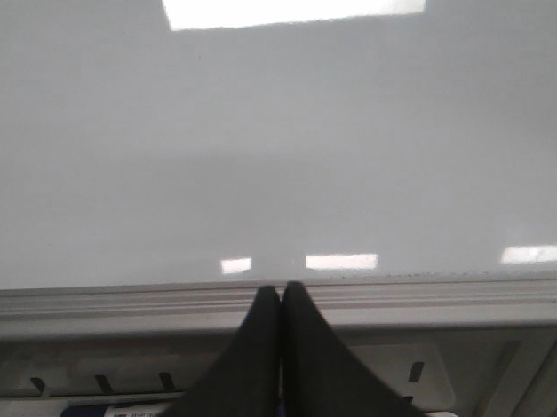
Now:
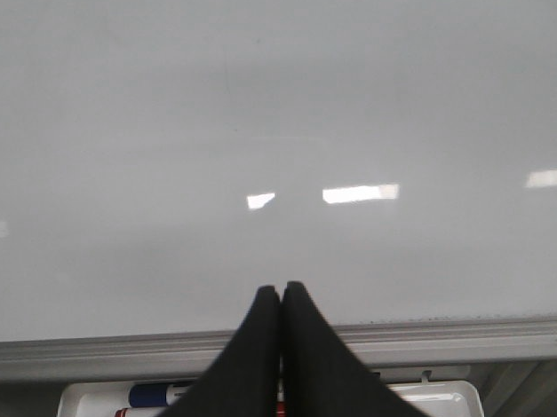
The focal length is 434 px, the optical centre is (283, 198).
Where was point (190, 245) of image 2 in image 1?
[141, 191]
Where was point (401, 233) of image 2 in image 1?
[377, 187]
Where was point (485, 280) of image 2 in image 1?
[470, 238]
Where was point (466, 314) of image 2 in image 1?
[451, 274]
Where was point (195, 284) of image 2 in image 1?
[144, 234]
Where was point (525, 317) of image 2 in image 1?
[516, 274]
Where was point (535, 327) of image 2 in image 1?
[528, 286]
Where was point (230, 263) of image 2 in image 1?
[186, 211]
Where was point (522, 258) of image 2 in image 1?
[509, 216]
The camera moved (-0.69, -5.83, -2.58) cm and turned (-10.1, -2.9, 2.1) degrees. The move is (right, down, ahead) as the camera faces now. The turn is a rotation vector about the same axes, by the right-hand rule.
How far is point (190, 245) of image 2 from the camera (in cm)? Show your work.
Same point in image 1: (141, 191)
Lens distortion: small
Corrected for the turn = (141, 191) rotated by (10.1, 2.9, -2.1) degrees = (161, 119)
Shift in y = 119 − 245 = -126 px
Pixels from centre = 119 − 198 = -79 px
Depth = (focal length × move down − pixels from centre × move ahead) ÷ shift = (434 × (-5.83) − (-79) × (-2.58)) ÷ (-126) = (-2530.22 − 203.82) ÷ (-126) = -2734.04 ÷ (-126) = 21.7 cm
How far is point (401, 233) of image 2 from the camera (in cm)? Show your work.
Same point in image 1: (377, 187)
Lens distortion: small
Corrected for the turn = (377, 187) rotated by (10.1, 2.9, -2.1) degrees = (401, 105)
Shift in y = 105 − 233 = -128 px
Pixels from centre = 105 − 198 = -93 px
Depth = (focal length × move down − pixels from centre × move ahead) ÷ shift = (434 × (-5.83) − (-93) × (-2.58)) ÷ (-128) = (-2530.22 − 239.94) ÷ (-128) = -2770.16 ÷ (-128) = 21.6 cm
